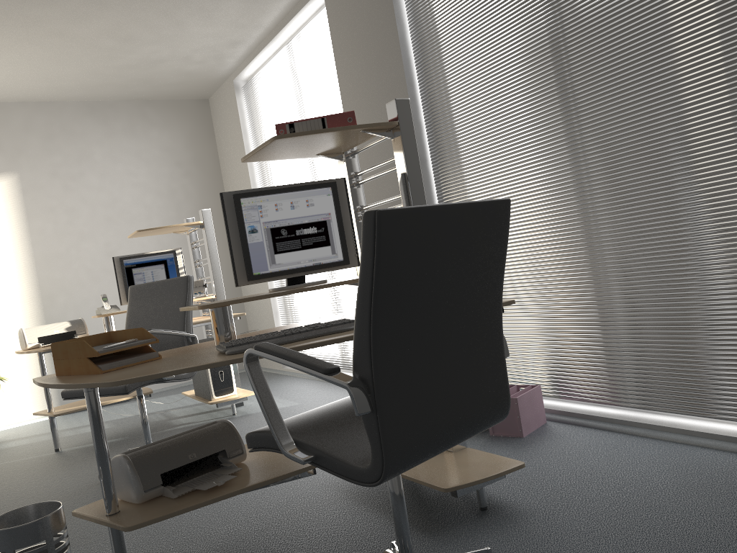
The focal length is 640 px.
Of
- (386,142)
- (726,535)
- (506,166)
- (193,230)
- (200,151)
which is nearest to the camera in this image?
(726,535)

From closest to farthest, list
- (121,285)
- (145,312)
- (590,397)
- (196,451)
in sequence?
(196,451), (590,397), (145,312), (121,285)

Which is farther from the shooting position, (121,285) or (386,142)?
(121,285)

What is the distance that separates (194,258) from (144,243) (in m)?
1.44

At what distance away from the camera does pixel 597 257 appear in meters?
2.95

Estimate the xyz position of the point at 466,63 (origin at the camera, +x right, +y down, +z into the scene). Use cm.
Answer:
(54, -117, 350)

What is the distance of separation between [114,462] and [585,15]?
8.59 ft

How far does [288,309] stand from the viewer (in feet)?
20.1

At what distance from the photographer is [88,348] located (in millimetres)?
2066

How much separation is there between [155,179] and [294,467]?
5.09m

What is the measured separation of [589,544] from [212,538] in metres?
1.38

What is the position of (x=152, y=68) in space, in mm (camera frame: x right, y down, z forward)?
(-1950, -1872, 5756)

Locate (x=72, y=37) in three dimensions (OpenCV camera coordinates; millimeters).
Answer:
(-2234, -1805, 4814)

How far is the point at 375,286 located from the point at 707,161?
5.81ft

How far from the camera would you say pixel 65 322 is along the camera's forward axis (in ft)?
15.5

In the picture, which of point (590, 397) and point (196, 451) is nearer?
point (196, 451)

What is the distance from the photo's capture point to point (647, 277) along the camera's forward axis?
2.74m

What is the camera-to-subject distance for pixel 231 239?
8.22ft

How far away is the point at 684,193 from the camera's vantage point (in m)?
2.54

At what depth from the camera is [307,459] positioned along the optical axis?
152 centimetres

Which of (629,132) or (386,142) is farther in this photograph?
(386,142)

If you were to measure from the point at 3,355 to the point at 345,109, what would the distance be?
393 centimetres

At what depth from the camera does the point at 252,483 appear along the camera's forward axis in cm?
213
